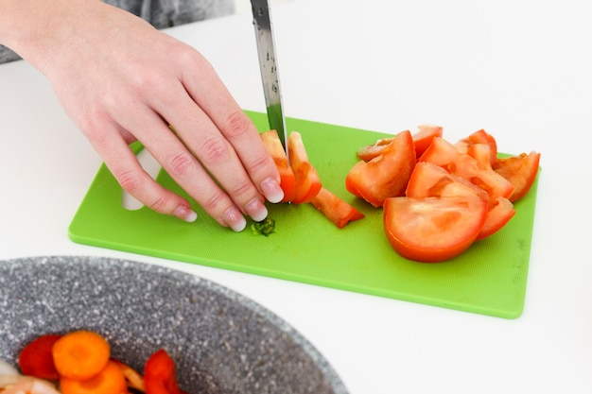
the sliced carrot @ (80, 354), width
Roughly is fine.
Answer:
Approximately 3 cm.
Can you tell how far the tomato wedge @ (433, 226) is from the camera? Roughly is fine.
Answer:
Approximately 76 cm.
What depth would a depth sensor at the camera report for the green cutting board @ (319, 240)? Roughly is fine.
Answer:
Approximately 78 cm.
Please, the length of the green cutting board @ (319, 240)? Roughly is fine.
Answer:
Approximately 29 cm.
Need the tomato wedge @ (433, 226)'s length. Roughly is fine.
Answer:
Approximately 6 cm.
